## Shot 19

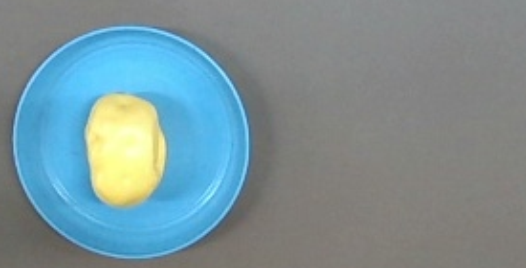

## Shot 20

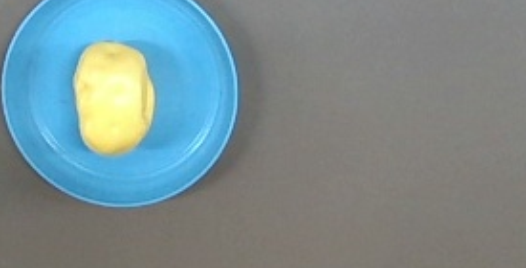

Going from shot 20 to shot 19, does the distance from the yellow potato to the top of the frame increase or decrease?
Increase.
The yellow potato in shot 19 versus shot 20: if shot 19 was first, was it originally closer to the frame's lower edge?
Yes.
